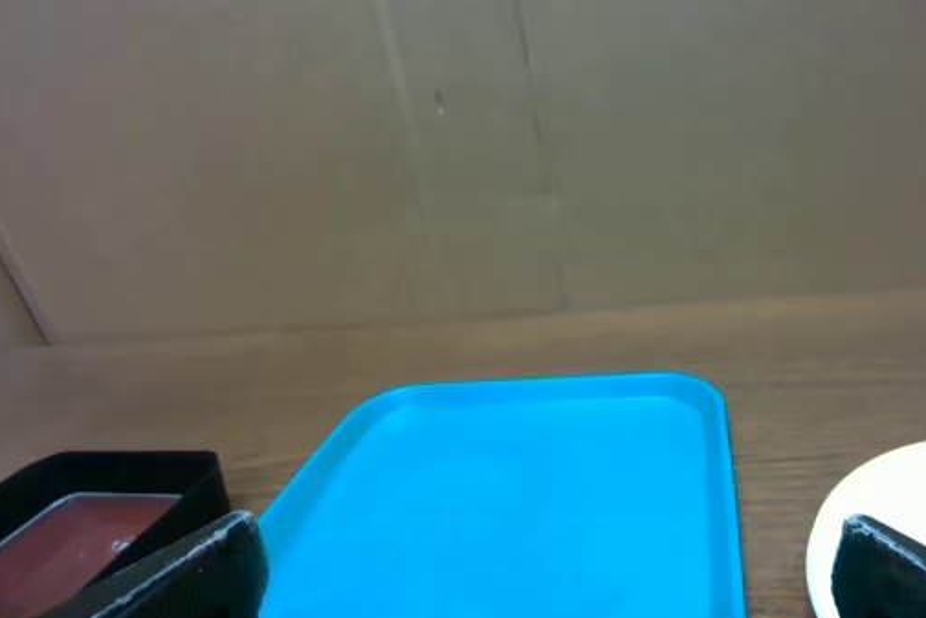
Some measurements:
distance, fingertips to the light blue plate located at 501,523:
28.6 centimetres.
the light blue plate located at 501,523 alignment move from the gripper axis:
2.9 centimetres left, 19.1 centimetres down.
